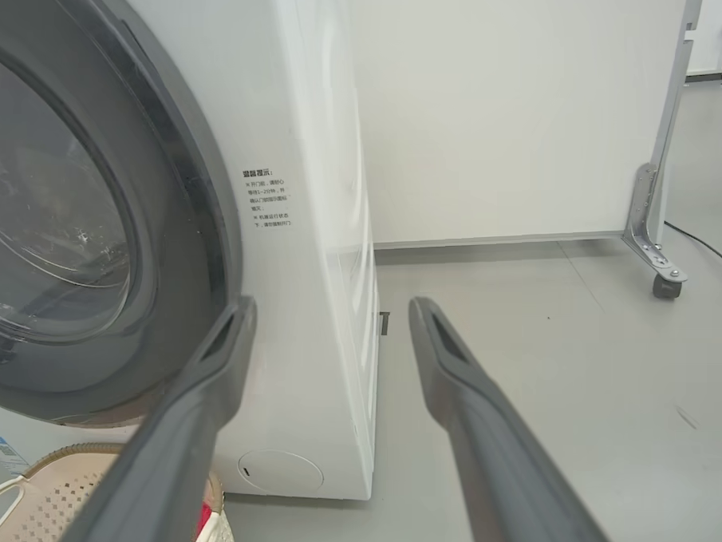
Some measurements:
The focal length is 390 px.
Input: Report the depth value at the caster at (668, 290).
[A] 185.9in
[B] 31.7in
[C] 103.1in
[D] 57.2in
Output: [B]
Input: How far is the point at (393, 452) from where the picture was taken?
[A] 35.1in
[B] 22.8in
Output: [B]
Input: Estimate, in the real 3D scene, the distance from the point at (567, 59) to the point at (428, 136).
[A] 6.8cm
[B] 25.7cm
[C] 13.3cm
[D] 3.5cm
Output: [B]
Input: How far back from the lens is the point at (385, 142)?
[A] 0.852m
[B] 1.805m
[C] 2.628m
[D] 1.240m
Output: [A]
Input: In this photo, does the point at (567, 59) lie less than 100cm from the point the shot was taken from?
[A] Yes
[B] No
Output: [A]
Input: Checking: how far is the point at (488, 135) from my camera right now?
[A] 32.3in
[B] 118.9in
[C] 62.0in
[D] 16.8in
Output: [A]
